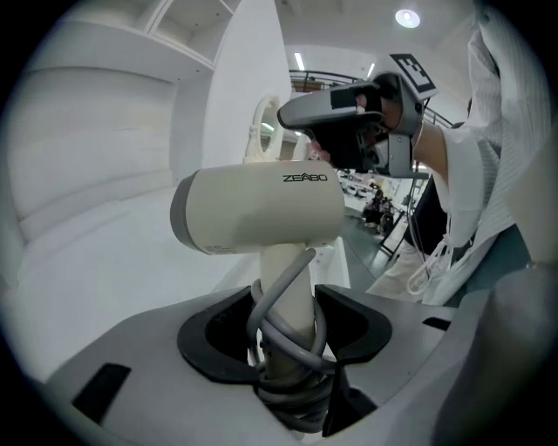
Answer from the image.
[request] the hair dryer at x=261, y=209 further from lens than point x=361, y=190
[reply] no
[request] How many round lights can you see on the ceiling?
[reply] One
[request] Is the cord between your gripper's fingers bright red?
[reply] No, it's grey
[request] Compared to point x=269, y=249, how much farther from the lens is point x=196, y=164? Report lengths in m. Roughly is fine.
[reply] 0.37 meters
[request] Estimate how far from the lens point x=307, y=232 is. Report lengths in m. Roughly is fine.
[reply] 0.09 meters
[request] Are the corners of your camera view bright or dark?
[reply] Dark
